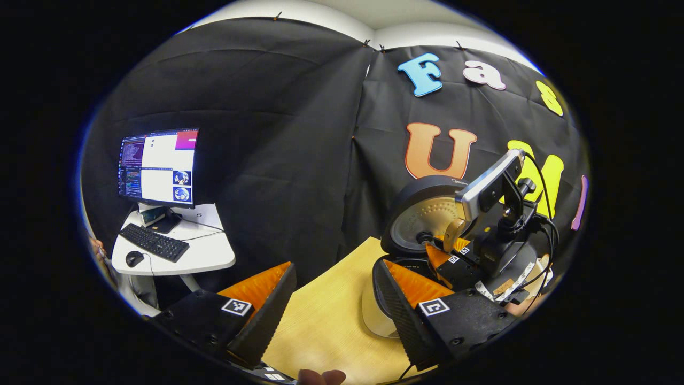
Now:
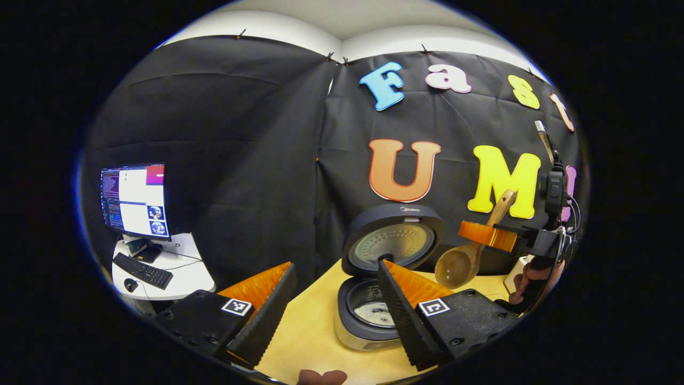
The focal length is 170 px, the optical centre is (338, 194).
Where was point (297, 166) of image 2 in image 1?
[333, 143]
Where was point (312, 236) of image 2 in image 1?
[339, 214]
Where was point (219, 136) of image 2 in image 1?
[255, 107]
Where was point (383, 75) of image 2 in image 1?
[421, 64]
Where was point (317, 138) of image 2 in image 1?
[354, 118]
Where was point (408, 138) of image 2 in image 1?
[445, 125]
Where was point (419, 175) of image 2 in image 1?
[454, 161]
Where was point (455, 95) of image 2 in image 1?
[490, 90]
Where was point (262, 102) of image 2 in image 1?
[301, 79]
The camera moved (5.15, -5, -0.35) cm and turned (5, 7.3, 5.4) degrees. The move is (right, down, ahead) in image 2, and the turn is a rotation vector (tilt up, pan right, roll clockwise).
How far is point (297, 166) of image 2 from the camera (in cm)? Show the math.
Same point in image 1: (333, 143)
Lens distortion: too large to triangulate
Estimated depth ≈ 84.0 cm
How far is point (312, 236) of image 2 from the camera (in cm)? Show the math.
Same point in image 1: (339, 214)
Lens distortion: small
Without the rotation = (339, 214) rotated by (-5, -7.3, -5.4) degrees = (320, 230)
Shift in x = 320 - 312 = 8 px, too small to triangulate
Estimated depth ≈ 91.3 cm
